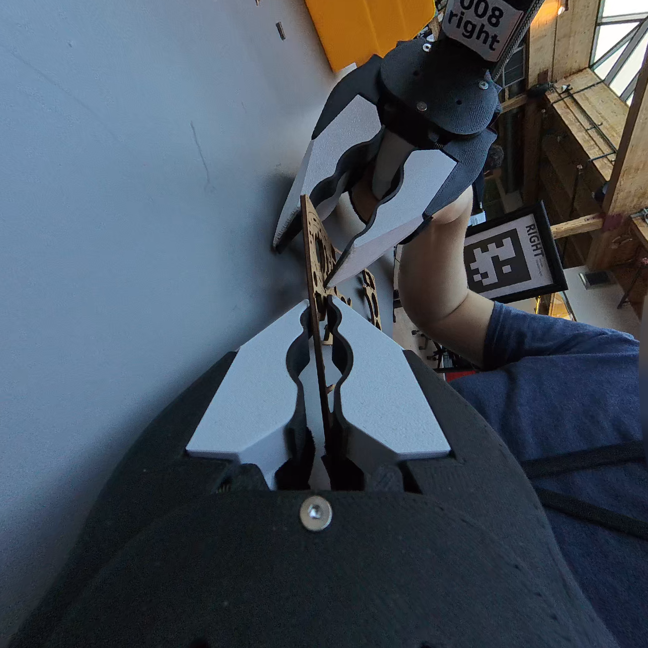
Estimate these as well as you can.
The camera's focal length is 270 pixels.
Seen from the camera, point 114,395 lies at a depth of 76 millimeters.
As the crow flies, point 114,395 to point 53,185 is 58 millimeters.
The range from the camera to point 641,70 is 2971 millimeters.
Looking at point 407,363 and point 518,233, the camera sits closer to point 407,363.
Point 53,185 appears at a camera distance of 72 millimeters.
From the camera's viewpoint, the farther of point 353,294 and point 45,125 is point 353,294.
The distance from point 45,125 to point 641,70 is 5325 millimeters.
